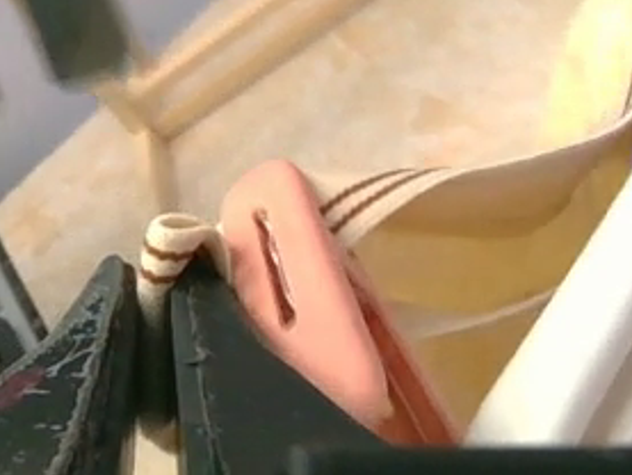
[request] Okay, point 416,108 versus the salmon-orange clip seen at 306,316: which one's closer to the camera?
[reply] salmon-orange clip seen at 306,316
[request] Which one is closer to the lens, point 156,113 or point 217,272, in this image?
[reply] point 217,272
[request] Length of the straight line joining point 28,234 and the salmon-orange clip seen at 306,316 (cm)?
[reply] 62.2
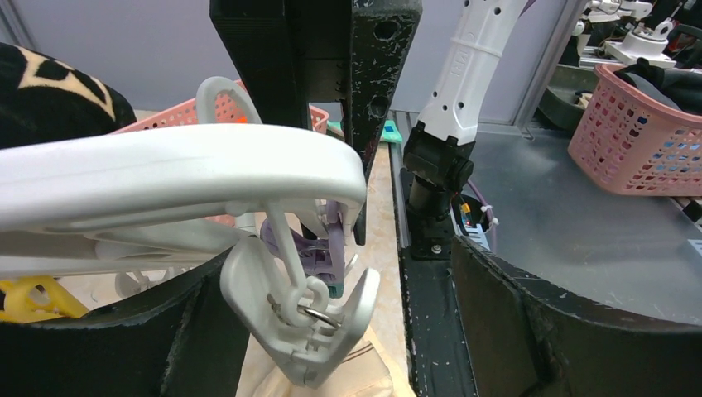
[request] Okay, point 329,126 versus point 294,92: which one's closer to the camera?
[reply] point 294,92
[request] Which one is closer to the lens, point 488,327 or point 685,297, in this image?
[reply] point 488,327
[request] Length of the straight line joining point 636,122 and point 488,327 (cm)?
[reply] 61.6
